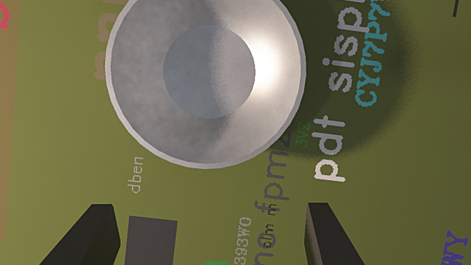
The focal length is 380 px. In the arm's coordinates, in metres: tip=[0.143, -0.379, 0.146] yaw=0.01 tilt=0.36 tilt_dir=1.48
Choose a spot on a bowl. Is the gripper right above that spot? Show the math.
Bowl: pixel (205, 67)
Spot straight below the gripper: (222, 148)
Error right in the image: about -0.010 m
Error up in the image: about 0.048 m
Image right, in the arm's axes = (cos(yaw), sin(yaw)) = (cos(0.01), sin(0.01)) = (1.000, 0.010)
Image up, in the arm's axes = (-sin(yaw), cos(yaw)) = (-0.010, 1.000)
Move = error right * image right + error up * image up = -0.010 * (1.000, 0.010) + 0.048 * (-0.010, 1.000) = (-0.010, 0.048) m
New position = tip + move = (0.143, -0.379) + (-0.010, 0.048) = (0.133, -0.331) m
Length of the move = sqrt((-0.010)^2 + 0.048^2) = 0.049 m
Lined up (within 0.02 m)? 0.049 >= 0.02, so no
